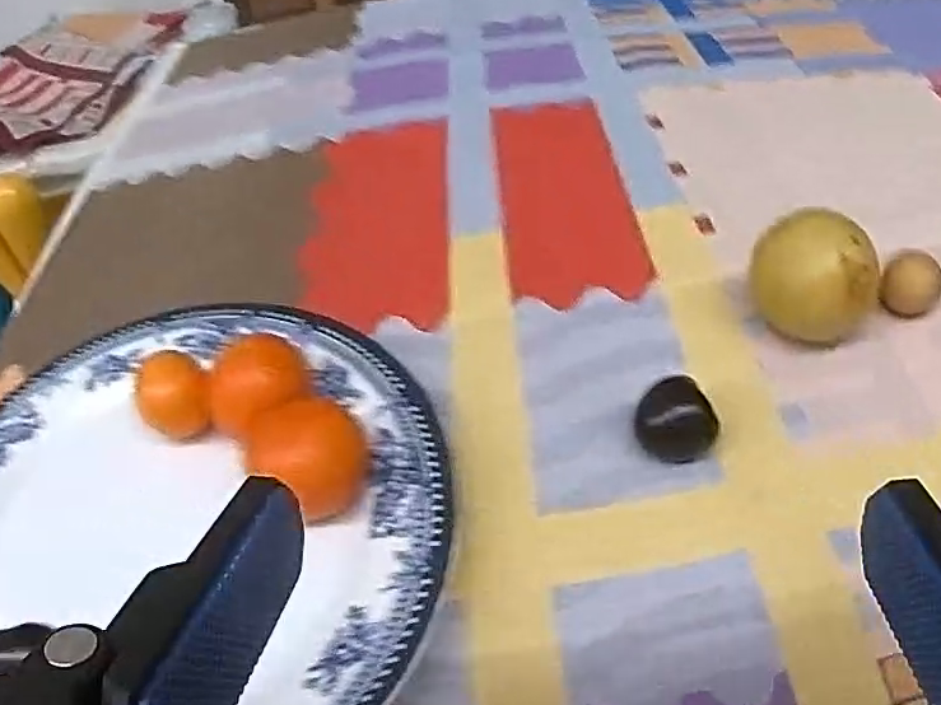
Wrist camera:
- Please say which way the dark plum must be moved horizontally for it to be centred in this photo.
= left
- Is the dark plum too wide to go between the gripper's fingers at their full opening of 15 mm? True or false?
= true
